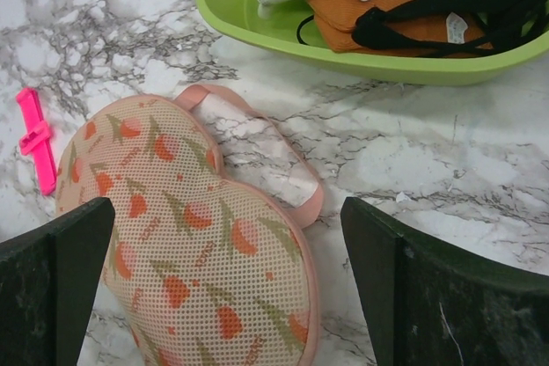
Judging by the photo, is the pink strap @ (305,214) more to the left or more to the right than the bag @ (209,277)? right
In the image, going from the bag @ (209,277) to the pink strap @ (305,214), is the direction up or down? up
